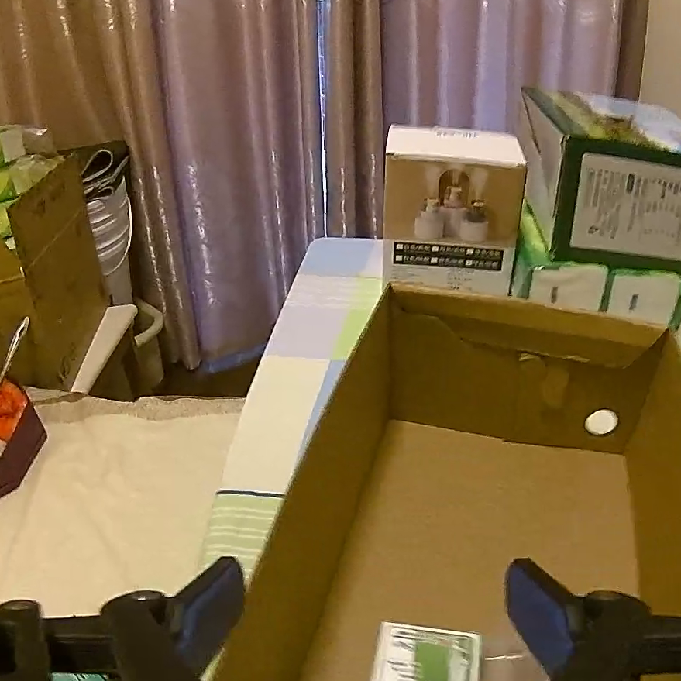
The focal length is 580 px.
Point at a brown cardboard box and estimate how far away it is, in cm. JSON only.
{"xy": [454, 458], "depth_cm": 45.8}
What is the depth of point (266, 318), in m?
1.789
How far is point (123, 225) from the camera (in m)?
1.337
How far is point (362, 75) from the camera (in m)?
1.270
